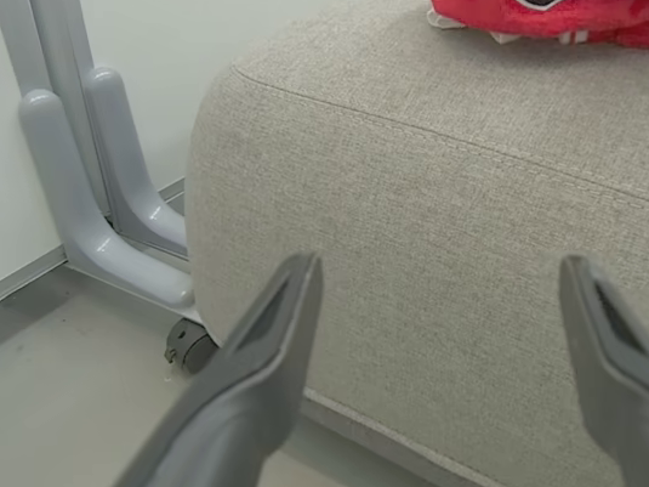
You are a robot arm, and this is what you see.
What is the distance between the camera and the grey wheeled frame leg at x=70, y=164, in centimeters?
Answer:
58.3cm
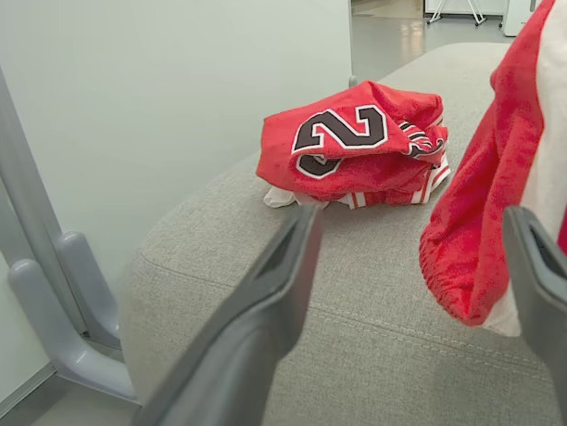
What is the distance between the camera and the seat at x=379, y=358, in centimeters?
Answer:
32.2cm
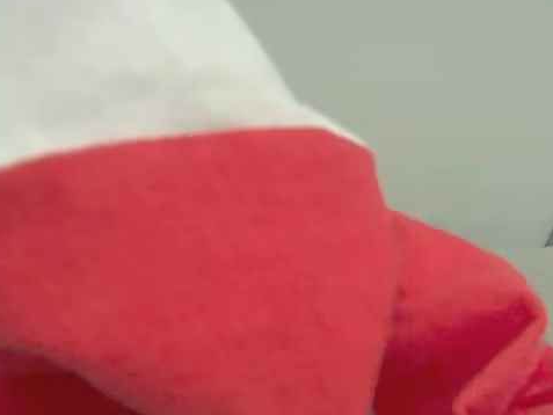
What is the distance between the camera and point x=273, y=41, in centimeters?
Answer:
53.9cm
